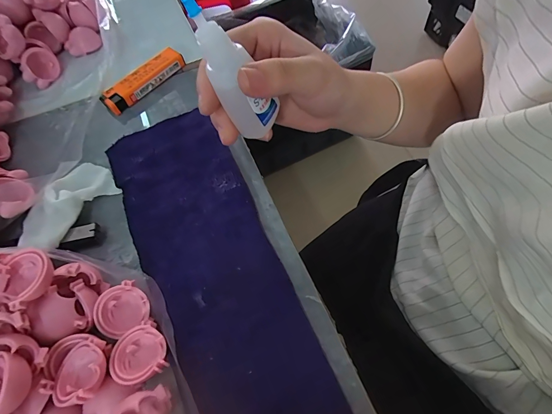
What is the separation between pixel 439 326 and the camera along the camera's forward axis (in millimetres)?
305

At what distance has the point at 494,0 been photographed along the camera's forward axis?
0.760 ft

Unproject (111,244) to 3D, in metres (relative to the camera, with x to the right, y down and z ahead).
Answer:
(-0.114, 0.026, 0.230)

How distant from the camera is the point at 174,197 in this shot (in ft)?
0.772

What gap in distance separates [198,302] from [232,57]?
5.57 inches

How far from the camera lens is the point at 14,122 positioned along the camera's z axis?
0.291 metres

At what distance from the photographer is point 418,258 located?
34.2cm

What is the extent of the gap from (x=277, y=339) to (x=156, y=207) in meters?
0.122

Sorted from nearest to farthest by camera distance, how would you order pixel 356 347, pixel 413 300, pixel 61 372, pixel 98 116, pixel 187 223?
1. pixel 61 372
2. pixel 187 223
3. pixel 98 116
4. pixel 413 300
5. pixel 356 347

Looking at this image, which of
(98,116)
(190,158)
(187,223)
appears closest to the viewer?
(187,223)

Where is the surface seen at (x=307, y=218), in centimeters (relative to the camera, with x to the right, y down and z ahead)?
(12.6, 4.7, 130.2)

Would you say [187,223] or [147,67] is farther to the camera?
[147,67]

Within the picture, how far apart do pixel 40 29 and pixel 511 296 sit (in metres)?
0.473

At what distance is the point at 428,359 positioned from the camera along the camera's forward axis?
33.2 cm

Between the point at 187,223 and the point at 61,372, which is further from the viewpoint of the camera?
the point at 187,223

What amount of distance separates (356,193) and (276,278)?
45.53 inches

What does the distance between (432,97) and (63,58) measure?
36.2 cm

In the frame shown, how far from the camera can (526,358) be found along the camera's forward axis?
0.242 meters

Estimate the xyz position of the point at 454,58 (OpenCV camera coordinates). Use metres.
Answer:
(0.178, -0.148, 0.319)

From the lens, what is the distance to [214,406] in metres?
0.166

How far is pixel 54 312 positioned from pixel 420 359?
1.076 ft

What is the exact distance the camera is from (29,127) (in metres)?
0.290
